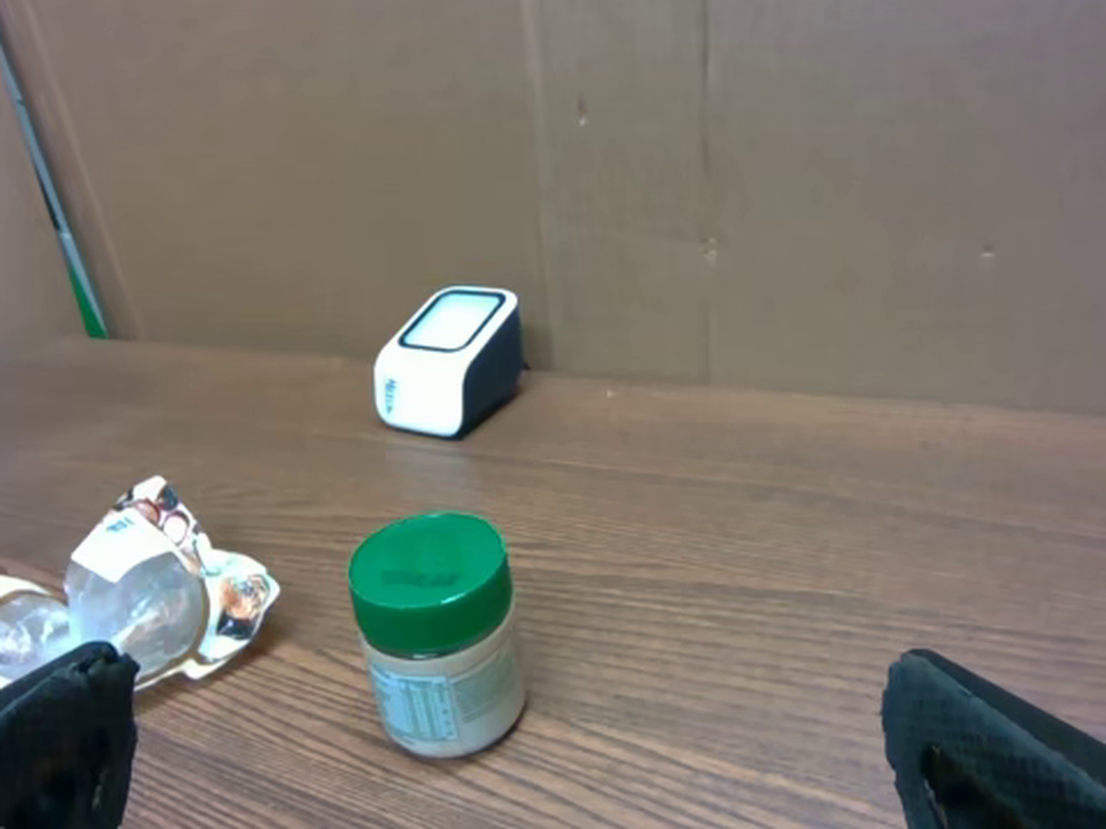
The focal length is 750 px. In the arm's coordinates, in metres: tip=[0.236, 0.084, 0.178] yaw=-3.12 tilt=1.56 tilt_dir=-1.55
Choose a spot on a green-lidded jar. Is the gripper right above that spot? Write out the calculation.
Green-lidded jar: pixel (435, 633)
Spot straight below the gripper: below the image
Error right in the image ≈ -0.048 m
Error up in the image ≈ 0.153 m
Image right, in the arm's axes = (cos(yaw), sin(yaw)) = (cos(-3.12), sin(-3.12)) = (-1.000, -0.022)
Image up, in the arm's axes = (-sin(yaw), cos(yaw)) = (0.022, -1.000)
Move = error right × image right + error up × image up = -0.048 × (-1.000, -0.022) + 0.153 × (0.022, -1.000) = (0.051, -0.152) m
Target = tip + move = (0.236, 0.084) + (0.051, -0.152) = (0.287, -0.068) m
Distance to move = √(0.051² + (-0.152)²) = 0.160 m
Lined up (within 0.02 m)? 0.160 ≥ 0.02, so no
